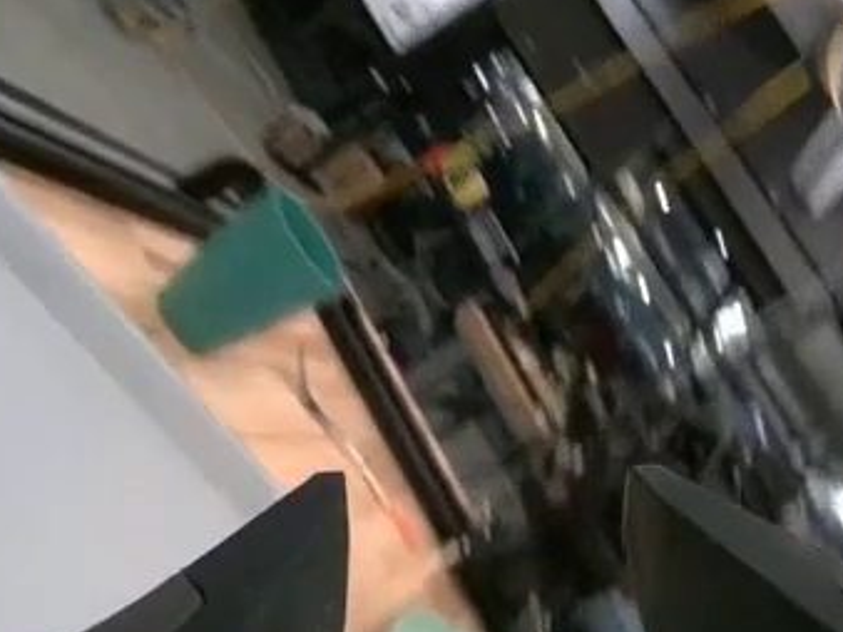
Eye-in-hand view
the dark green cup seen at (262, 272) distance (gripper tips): 0.395 metres
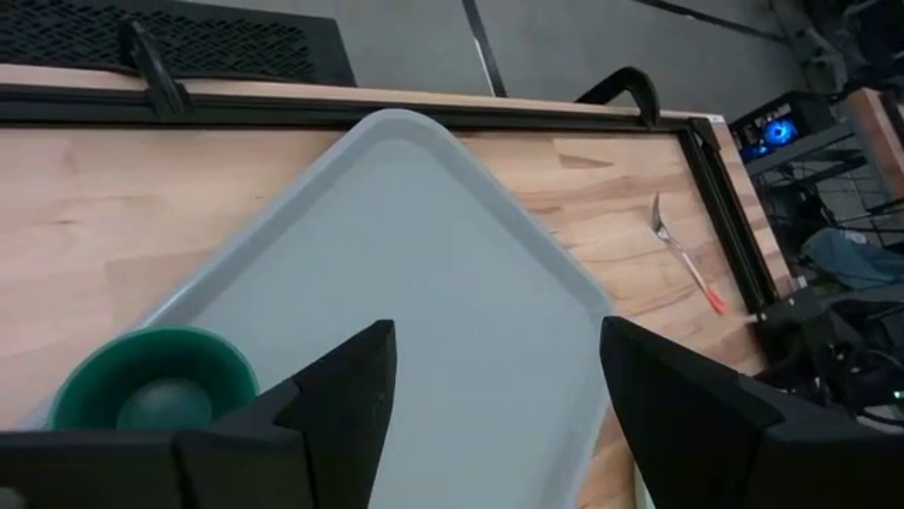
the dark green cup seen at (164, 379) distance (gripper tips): 0.267 metres
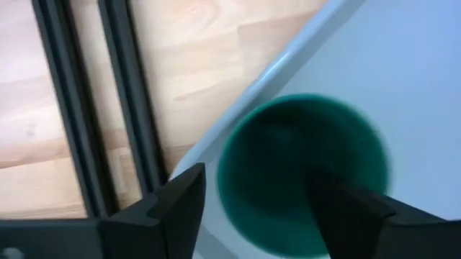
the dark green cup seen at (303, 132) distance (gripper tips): 0.097 metres
